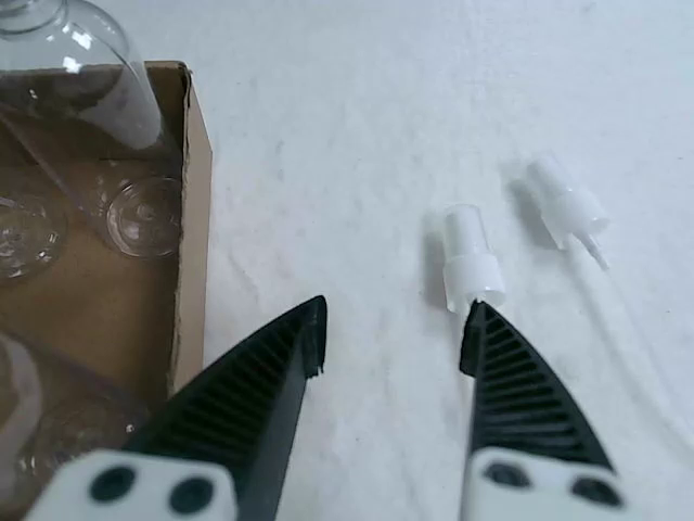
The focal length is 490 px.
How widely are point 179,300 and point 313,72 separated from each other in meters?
0.163

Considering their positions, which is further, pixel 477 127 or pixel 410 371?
pixel 477 127

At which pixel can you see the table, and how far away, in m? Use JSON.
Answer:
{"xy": [359, 110], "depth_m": 0.247}

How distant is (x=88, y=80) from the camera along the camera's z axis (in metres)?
0.130

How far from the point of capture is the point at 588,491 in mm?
74

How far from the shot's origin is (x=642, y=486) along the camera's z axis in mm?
171

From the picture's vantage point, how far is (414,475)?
16.8 cm

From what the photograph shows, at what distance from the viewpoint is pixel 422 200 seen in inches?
8.79

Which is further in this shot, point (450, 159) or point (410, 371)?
point (450, 159)

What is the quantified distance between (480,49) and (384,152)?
94 mm

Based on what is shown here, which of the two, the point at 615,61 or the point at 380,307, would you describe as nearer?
the point at 380,307

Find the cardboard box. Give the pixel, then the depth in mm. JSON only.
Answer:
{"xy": [194, 216], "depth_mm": 173}

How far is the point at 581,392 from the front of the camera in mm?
185

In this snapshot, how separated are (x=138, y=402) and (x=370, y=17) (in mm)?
233

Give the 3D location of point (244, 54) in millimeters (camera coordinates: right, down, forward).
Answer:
(-60, -110, 261)

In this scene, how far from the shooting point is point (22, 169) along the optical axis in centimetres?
20.4

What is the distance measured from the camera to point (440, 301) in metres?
0.200

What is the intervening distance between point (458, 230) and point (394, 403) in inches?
2.85

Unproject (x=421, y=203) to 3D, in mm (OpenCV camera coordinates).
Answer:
(29, -26, 222)
